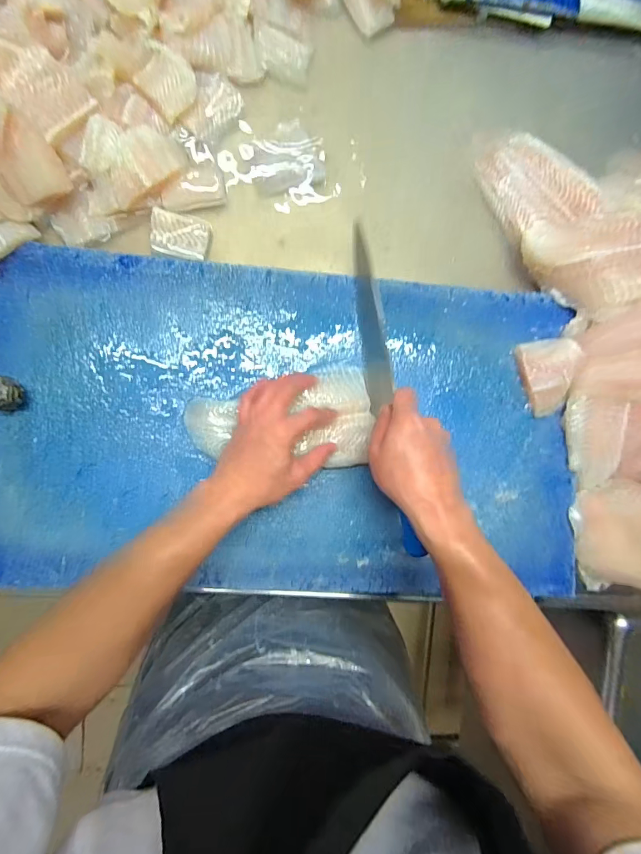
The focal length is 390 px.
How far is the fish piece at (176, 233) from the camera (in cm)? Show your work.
Endpoints: (149, 228), (211, 243)
Physical size ≈ 7.3 cm
Apparent size = √((211 − 149)² + (243 − 228)²) = 64 px
Depth = focal length × physical size / apparent size = 390 × 7.3 / 64 = 44.5 cm
